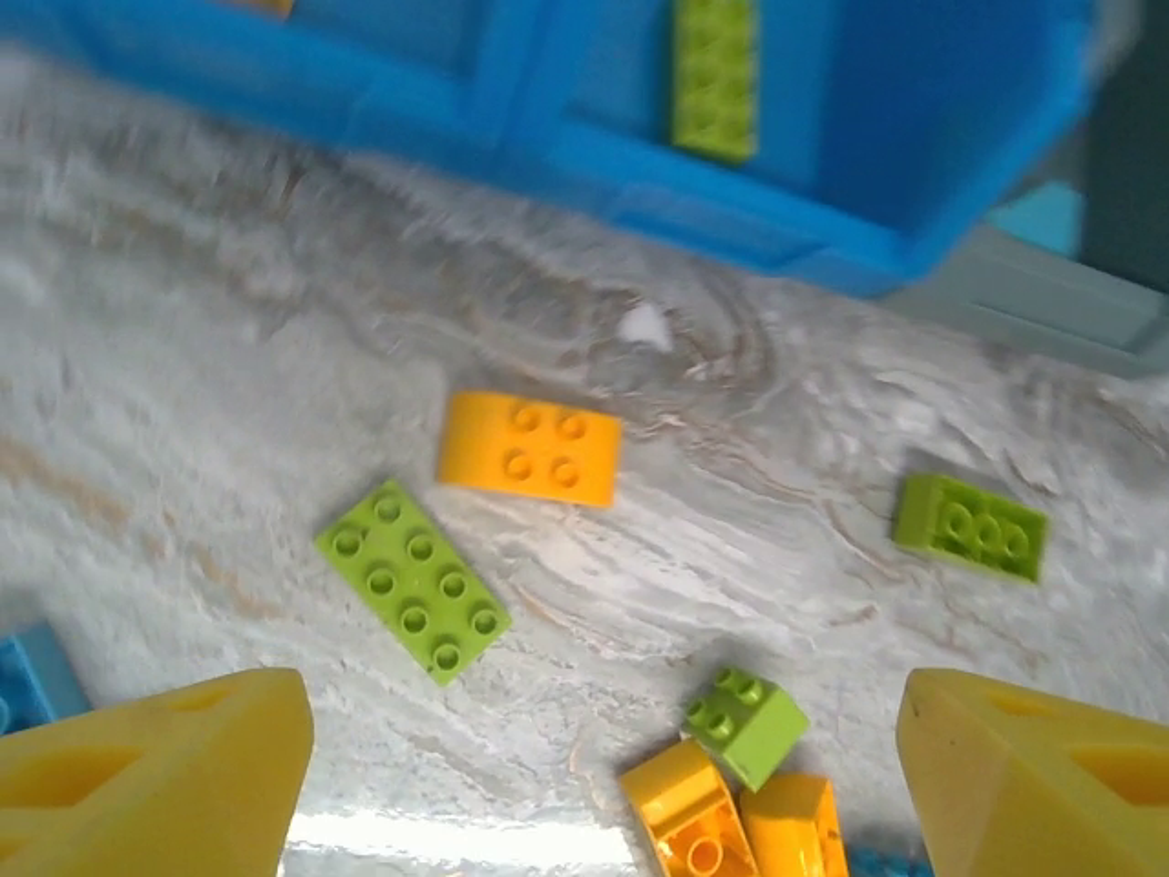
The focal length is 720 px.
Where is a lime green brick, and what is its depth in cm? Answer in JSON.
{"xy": [388, 549], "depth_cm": 22.9}
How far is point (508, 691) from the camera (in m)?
0.247
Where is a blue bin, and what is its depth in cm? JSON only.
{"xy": [906, 108], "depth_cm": 26.4}
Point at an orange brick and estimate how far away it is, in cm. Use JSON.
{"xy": [505, 443], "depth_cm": 23.5}
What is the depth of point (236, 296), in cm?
22.8
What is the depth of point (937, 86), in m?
0.251
